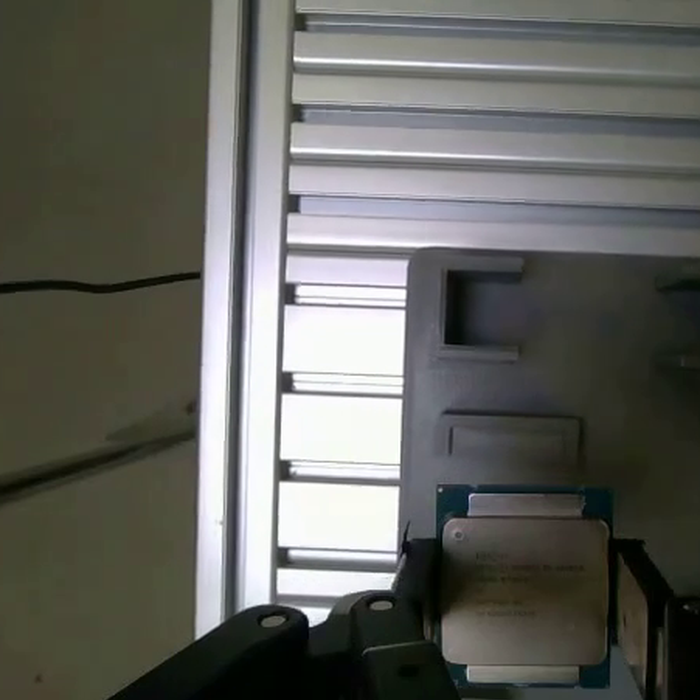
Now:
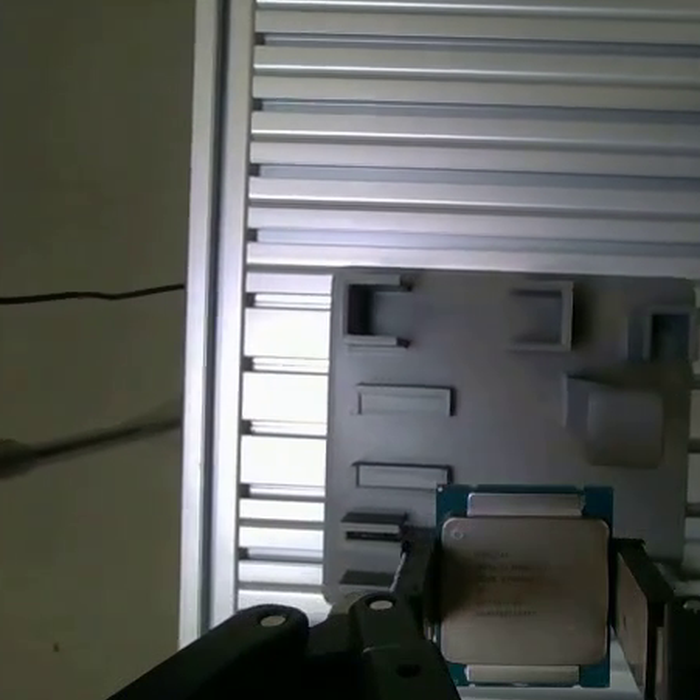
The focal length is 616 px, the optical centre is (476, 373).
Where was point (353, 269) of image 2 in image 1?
[438, 250]
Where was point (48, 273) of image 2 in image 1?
[32, 267]
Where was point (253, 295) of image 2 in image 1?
[295, 288]
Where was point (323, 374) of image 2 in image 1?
[394, 397]
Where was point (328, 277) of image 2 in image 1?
[402, 262]
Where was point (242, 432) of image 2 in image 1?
[281, 476]
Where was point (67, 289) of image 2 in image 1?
[53, 284]
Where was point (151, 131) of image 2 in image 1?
[145, 110]
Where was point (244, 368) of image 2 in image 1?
[282, 389]
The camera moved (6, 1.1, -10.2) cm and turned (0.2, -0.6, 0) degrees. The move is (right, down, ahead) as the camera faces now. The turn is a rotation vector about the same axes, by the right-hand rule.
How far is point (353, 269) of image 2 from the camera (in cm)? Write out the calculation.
Same point in image 1: (438, 250)
Lens distortion: small
With the camera's turn undone = (438, 250) rotated by (-0.2, 0.6, 0) degrees = (444, 252)
Parallax in x = 444 − 353 = 91 px
Pixels from centre = 444 − 476 = -32 px
Depth = (focal length × move right − pixels from centre × move ahead) / parallax = (616 × 6 − (-32) × (-10.2)) / 91 = (3696 − 326.4) / 91 = 3369.6 / 91 = 37.0 cm
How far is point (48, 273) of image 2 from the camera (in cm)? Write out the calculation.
Same point in image 1: (32, 267)
Lens distortion: small
With the camera's turn undone = (32, 267) rotated by (-0.2, 0.6, 0) degrees = (42, 270)
Parallax in x = 42 − 48 = -6 px, too small to triangulate
Estimated depth ≈ 119.5 cm
